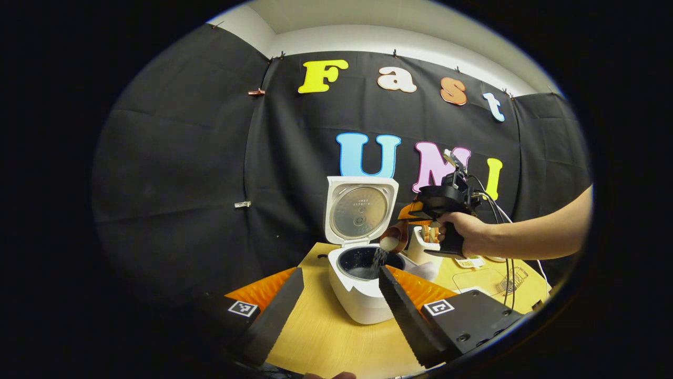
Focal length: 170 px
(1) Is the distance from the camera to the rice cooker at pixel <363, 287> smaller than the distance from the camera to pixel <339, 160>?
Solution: yes
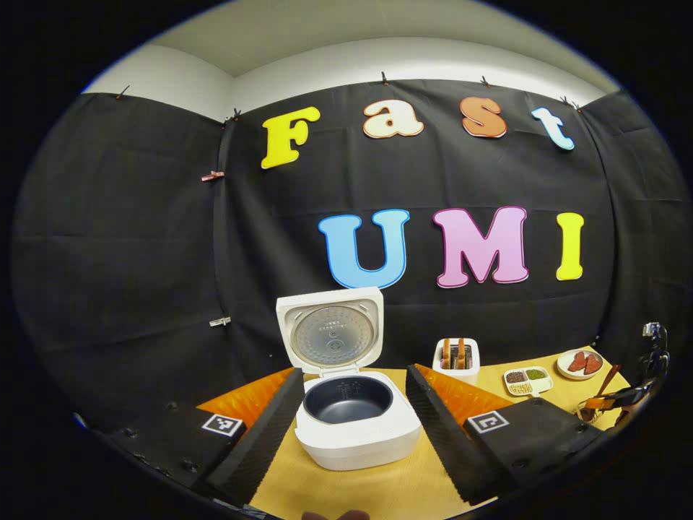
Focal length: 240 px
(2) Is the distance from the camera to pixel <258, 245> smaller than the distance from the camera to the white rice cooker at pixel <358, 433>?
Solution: no
